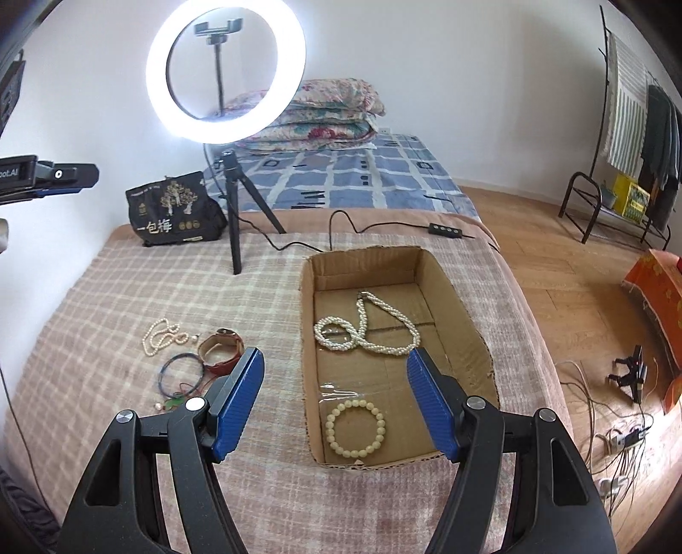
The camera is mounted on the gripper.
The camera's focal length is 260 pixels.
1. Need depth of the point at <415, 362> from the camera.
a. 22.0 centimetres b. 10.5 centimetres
b
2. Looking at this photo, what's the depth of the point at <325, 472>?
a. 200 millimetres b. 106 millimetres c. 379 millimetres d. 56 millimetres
a
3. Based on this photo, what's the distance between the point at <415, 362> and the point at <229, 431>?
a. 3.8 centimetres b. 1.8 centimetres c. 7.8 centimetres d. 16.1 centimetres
c
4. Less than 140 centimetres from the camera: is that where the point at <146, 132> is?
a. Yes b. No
a
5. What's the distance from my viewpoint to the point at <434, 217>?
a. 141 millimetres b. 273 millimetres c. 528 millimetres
c
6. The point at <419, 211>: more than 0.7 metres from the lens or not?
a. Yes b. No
b
